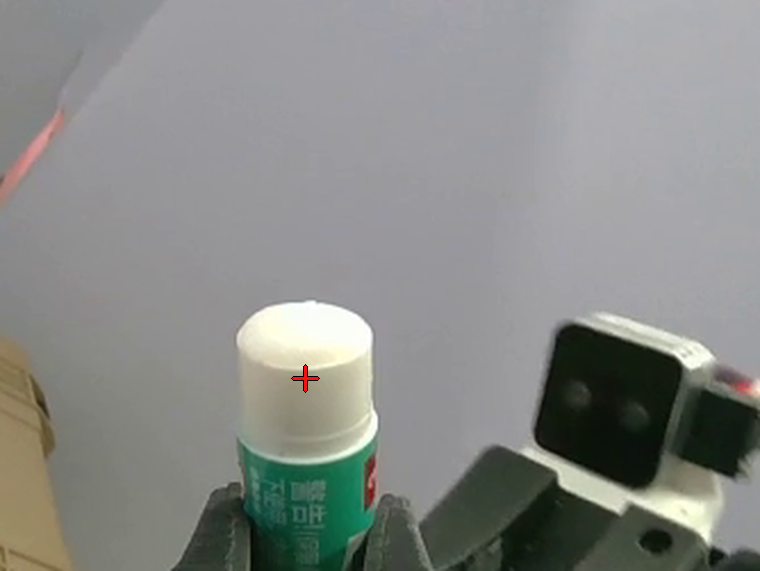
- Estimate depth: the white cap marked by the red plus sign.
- 4 inches.
